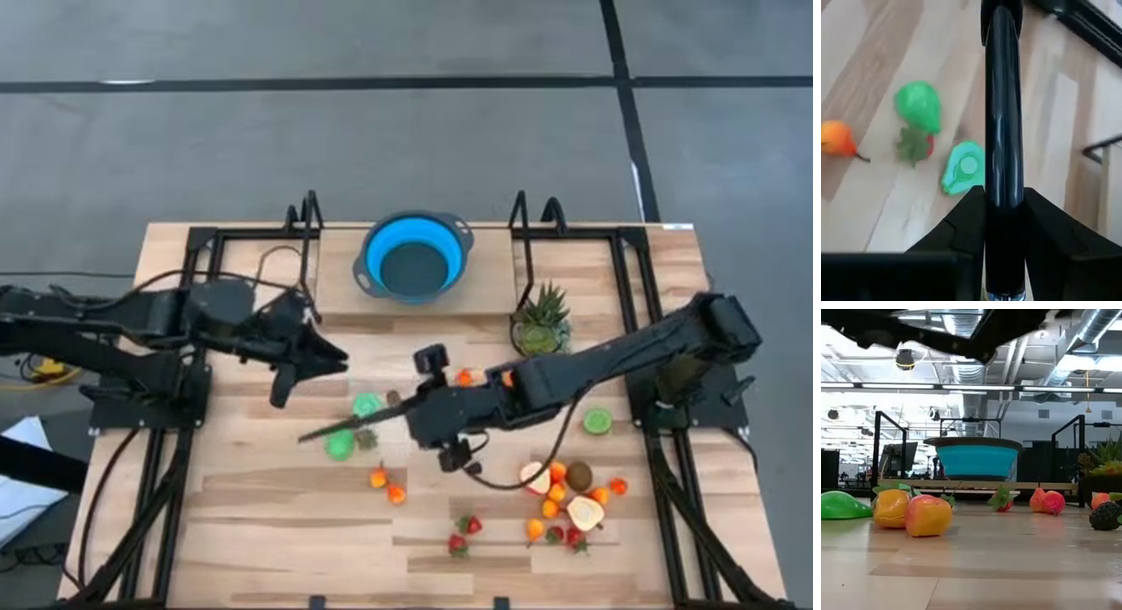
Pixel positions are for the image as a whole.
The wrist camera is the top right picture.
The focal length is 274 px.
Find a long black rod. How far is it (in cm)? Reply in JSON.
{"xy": [1001, 109], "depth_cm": 10.0}
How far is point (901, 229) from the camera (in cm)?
26.2
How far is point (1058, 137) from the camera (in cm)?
39.9
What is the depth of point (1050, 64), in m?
0.436
